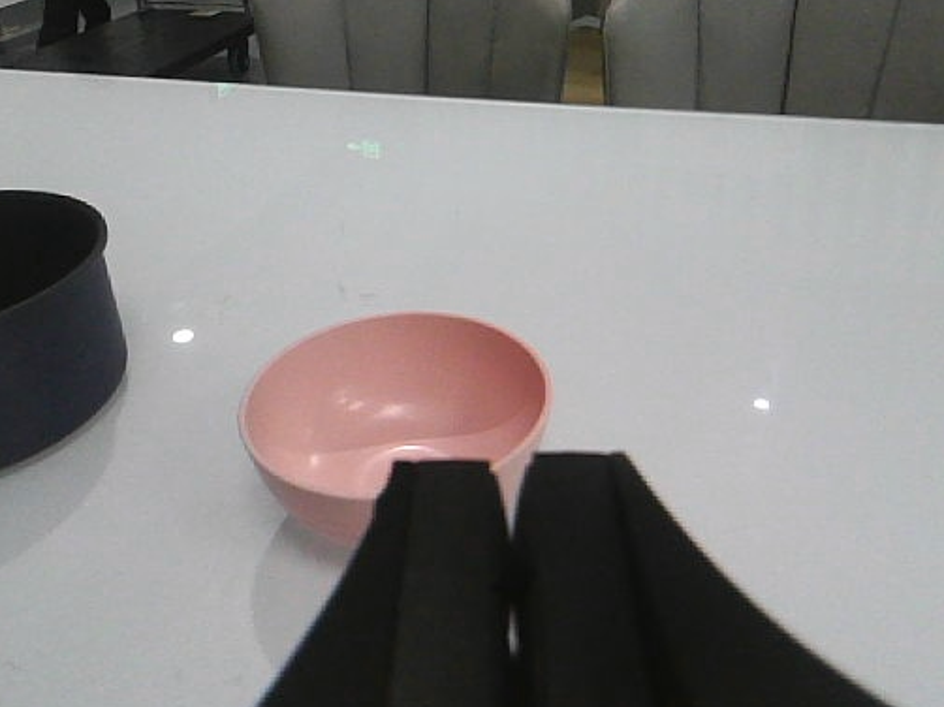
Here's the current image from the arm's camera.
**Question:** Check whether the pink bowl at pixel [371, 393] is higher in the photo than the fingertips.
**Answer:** Yes.

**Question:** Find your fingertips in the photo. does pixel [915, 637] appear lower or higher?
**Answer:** Pixel [915, 637] is lower in the photo.

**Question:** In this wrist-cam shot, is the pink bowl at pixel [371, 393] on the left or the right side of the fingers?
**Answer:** Hmm, left.

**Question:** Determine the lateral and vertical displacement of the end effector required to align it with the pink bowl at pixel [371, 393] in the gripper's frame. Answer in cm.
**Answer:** Move the gripper 6.3 centimetres to the left and 14.4 centimetres down.

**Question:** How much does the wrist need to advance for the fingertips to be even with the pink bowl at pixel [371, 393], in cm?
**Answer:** I'd say 30.7 centimetres.

